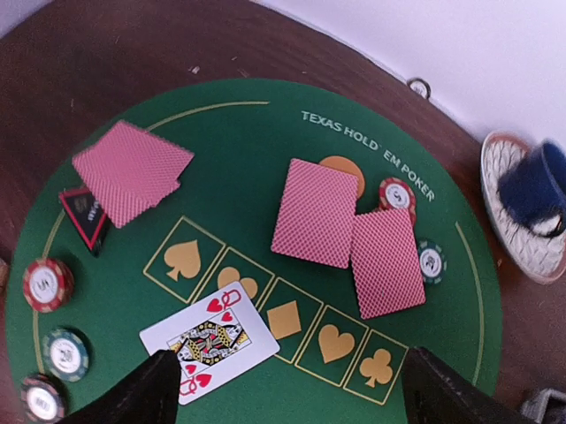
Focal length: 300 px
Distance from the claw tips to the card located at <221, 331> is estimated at 5.1 in.
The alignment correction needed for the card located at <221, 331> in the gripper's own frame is 2.0 in to the left and 3.1 in down.
